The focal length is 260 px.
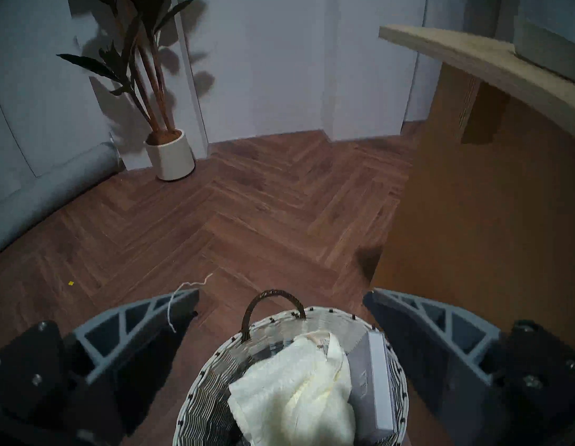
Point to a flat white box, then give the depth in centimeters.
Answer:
(374, 387), 35.7 centimeters

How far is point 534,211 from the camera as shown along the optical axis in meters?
0.224

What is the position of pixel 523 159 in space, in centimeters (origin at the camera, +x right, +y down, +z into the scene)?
(25.0, -6.7, 23.0)

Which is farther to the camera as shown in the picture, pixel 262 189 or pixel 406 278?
pixel 262 189

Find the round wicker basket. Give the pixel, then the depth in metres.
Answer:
(191, 398), 0.366 metres

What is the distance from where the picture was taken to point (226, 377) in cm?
45.2

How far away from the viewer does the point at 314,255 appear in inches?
38.42

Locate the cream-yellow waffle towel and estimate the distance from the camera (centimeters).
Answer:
[292, 398], 39.6 centimeters

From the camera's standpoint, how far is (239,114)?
1.589 metres

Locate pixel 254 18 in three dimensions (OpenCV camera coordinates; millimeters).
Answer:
(-178, -1092, 1234)

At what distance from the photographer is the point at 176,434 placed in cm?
32.8

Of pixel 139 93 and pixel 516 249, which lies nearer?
pixel 516 249

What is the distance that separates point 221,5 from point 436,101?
1361 millimetres

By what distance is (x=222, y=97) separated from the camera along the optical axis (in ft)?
4.915

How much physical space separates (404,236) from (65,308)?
1.148 m

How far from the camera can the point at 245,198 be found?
123.3cm

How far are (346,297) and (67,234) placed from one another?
1298mm

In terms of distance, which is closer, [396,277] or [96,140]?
[396,277]

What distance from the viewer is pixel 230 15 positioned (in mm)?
1206

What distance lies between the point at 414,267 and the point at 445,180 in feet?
0.640

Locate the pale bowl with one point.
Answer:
[553,48]
